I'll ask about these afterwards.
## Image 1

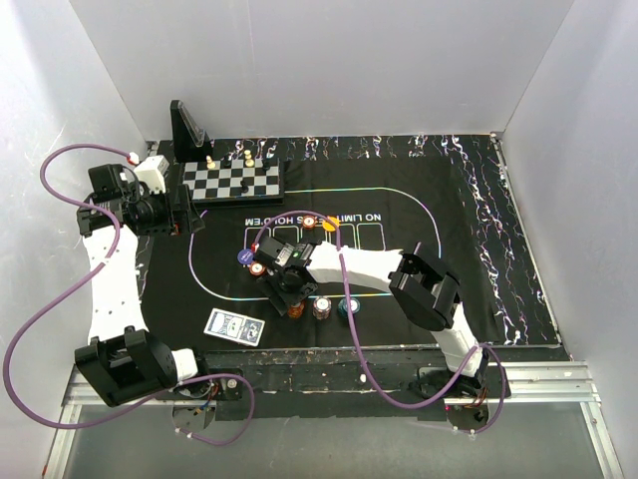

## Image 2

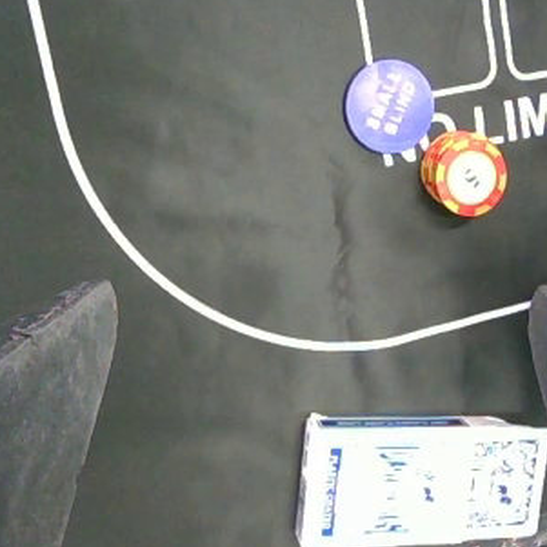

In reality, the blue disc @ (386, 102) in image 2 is 0.049 metres wide.
